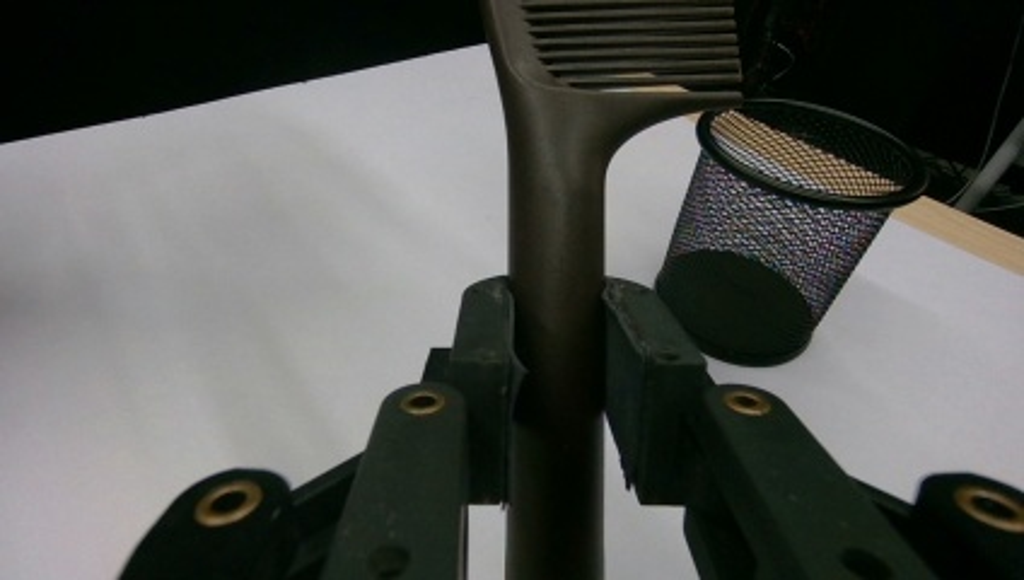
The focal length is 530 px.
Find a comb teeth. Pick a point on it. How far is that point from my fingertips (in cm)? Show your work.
Where the fingertips would meet: at (552, 319), depth ≈ 11.2 cm
Comb teeth: at (612, 44), depth ≈ 8.7 cm
Forward = object depth - fingertip depth = 8.7 - 11.2 = -2.5 cm
Right of the fingertips ≈ 0.8 cm
Down from the fingertips ≈ -4.7 cm
Straight-line distance = √(forward² + right² + down²) = √((-2.5)² + 0.8² + (-4.7)²) = 5.4 cm
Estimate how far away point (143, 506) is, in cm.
19.1
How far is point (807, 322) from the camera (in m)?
0.24
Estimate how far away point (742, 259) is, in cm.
22.1
